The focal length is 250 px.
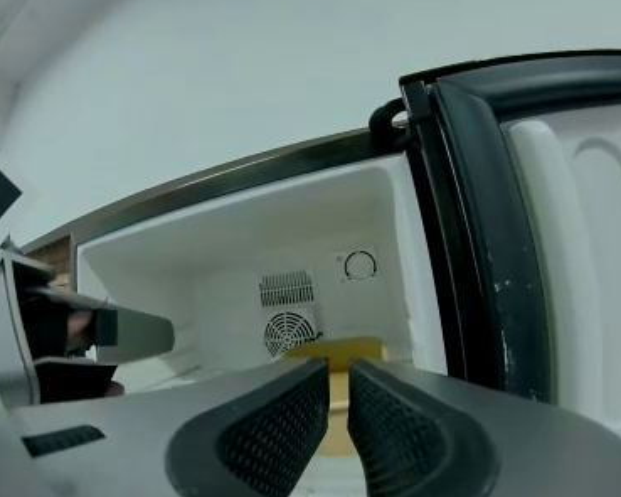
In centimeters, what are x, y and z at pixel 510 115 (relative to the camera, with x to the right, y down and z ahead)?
(9.3, -6.2, 8.8)

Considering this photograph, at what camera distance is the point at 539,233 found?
84 millimetres

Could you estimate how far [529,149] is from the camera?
3.27 inches

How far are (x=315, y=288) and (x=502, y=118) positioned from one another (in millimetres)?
332

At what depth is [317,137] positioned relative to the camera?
51.4 centimetres

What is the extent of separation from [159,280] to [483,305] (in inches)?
16.70

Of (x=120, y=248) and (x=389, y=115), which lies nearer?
(x=389, y=115)

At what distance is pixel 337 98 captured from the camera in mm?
508

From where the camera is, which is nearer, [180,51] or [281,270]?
[281,270]

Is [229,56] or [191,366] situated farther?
[229,56]

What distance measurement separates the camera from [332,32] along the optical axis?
52.8 cm

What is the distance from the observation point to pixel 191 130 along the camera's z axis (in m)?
0.612

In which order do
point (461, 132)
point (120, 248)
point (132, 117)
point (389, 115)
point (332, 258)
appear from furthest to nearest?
1. point (132, 117)
2. point (332, 258)
3. point (120, 248)
4. point (389, 115)
5. point (461, 132)

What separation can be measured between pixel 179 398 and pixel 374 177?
0.164 m

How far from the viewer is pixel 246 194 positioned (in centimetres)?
18.9

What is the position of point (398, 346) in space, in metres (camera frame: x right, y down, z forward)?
(0.124, 0.142, 0.341)

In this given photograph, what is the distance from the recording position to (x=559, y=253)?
0.079m

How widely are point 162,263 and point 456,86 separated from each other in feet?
1.244

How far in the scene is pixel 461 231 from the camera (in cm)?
10.4

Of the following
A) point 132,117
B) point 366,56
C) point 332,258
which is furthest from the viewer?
point 132,117

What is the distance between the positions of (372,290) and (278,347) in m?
0.174

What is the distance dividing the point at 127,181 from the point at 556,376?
3.029 ft

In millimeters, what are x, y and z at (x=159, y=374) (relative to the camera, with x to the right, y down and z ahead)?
(-231, 191, 340)
